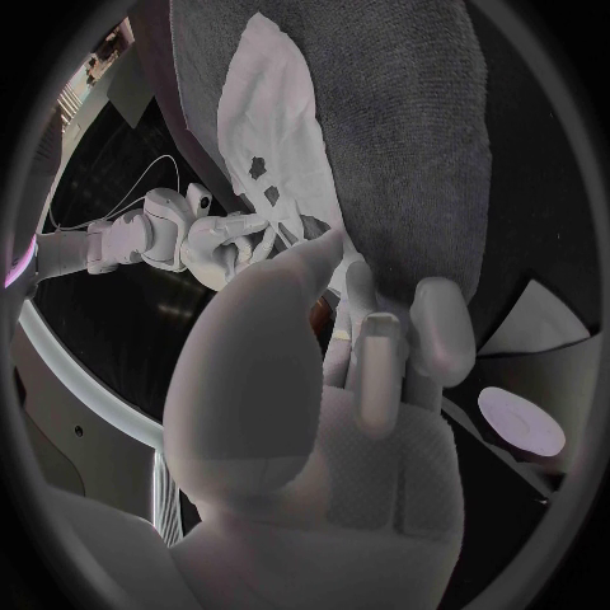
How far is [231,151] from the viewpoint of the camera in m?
0.15

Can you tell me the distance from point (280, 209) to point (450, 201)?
0.520 feet

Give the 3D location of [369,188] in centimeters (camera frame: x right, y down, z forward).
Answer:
(3.3, -4.9, 7.8)

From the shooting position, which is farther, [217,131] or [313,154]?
[217,131]

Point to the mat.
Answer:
(407, 127)

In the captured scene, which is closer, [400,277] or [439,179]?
[439,179]

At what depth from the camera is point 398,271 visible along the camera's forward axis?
10.5cm

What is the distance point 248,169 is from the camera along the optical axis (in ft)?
0.51

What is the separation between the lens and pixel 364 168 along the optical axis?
0.230ft

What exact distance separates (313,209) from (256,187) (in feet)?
0.29

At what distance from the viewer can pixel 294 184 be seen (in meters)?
0.12

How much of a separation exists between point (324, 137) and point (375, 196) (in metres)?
0.04

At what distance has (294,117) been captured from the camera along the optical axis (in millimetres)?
69

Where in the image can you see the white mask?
(273,127)

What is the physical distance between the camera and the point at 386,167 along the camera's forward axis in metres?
0.06

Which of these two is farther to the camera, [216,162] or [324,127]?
[216,162]

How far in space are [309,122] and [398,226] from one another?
6.3 centimetres

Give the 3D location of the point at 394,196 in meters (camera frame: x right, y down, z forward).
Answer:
(0.042, -0.042, 0.069)

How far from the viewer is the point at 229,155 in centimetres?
15.6
